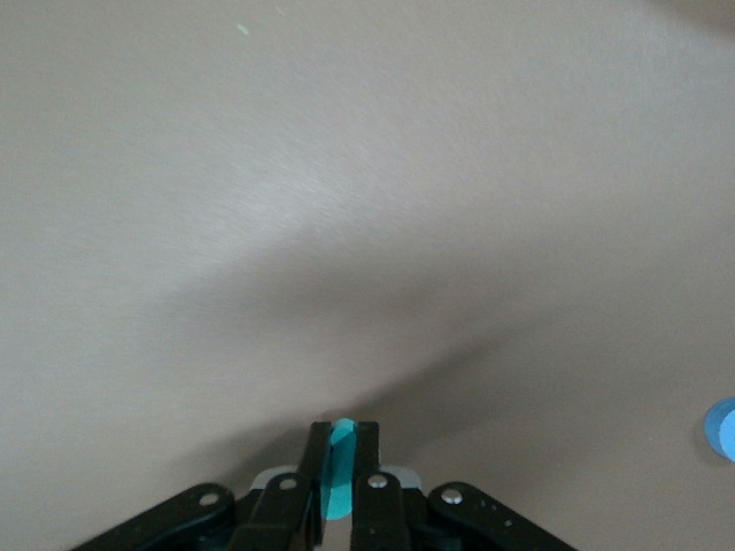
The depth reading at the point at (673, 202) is 171 millimetres.
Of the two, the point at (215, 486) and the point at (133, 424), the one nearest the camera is the point at (215, 486).
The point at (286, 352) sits 166 millimetres from the camera.
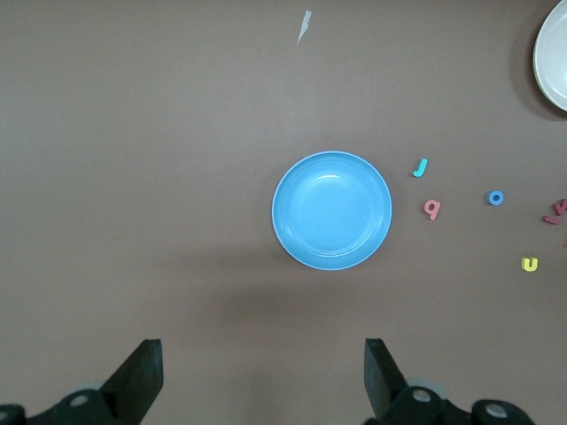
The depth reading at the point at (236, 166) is 578 millimetres.
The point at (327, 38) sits 552 millimetres from the camera.
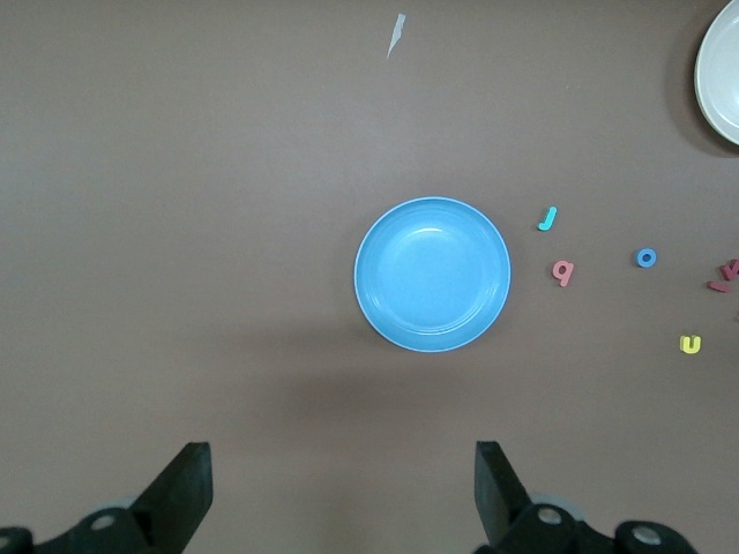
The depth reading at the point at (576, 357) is 607 millimetres.
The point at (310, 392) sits 609 millimetres from the camera.
